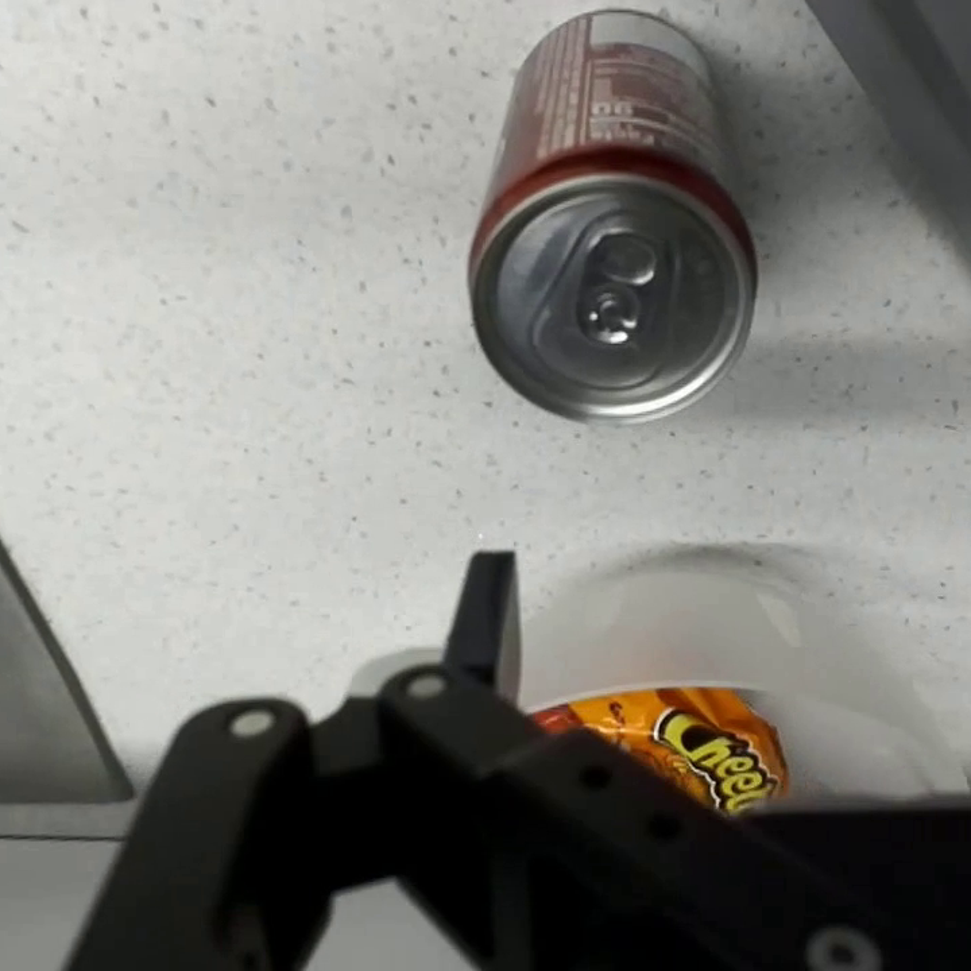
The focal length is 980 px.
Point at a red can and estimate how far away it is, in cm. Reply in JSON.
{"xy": [608, 217], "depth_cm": 17.3}
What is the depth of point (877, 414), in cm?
32.9
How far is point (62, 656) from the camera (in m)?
0.42
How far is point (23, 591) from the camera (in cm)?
39.3
